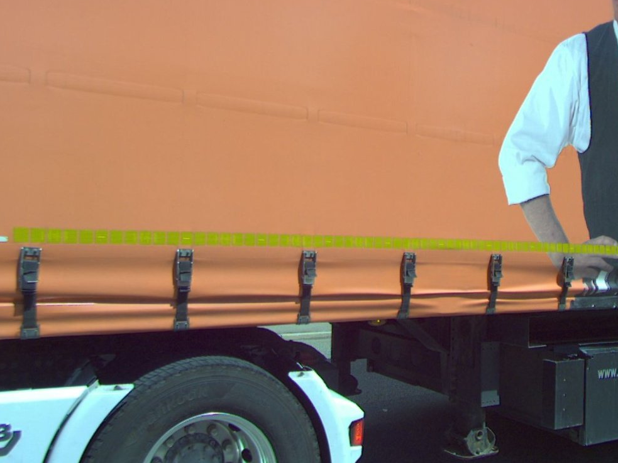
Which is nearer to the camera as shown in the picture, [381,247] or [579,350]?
[381,247]

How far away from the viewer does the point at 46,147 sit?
7.23 feet

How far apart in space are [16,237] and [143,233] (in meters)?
0.42

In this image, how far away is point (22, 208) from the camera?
2176 millimetres

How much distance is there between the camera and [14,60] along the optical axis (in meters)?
2.15

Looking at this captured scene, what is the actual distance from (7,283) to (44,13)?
3.00 ft

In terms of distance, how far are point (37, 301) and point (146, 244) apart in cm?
42

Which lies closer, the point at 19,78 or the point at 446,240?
the point at 19,78

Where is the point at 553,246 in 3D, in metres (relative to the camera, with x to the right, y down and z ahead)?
(1.40, 0.08, 3.48)

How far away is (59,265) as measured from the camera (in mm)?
2227

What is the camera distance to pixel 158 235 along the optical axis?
2495 mm

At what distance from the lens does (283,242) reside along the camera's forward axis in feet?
8.40

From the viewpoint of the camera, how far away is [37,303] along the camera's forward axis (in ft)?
7.28

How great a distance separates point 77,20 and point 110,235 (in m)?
0.75

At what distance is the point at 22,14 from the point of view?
2188mm

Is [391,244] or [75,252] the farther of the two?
[391,244]

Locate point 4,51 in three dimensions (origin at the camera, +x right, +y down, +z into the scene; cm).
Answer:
(-102, -58, 214)

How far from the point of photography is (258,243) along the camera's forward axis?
251 centimetres

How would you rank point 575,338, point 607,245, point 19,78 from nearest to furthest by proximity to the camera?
point 19,78 < point 607,245 < point 575,338

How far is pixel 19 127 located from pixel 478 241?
217cm

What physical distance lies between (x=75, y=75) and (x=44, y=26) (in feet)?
0.59

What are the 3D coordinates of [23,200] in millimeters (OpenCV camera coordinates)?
(-984, -104, 2186)

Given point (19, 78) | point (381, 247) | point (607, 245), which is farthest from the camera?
point (607, 245)
